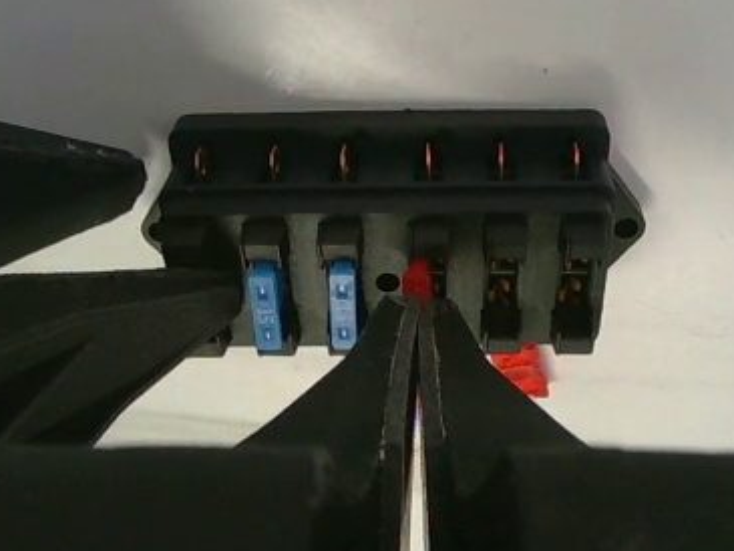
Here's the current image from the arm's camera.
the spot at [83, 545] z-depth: 1.3 inches
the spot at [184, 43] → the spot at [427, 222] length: 2.5 inches
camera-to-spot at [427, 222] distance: 6.1 inches
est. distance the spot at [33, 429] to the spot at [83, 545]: 4.4 inches
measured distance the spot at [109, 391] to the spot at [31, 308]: 1.1 inches
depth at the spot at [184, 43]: 6.5 inches
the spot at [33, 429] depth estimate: 5.3 inches
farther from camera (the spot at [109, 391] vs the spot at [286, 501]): the spot at [109, 391]
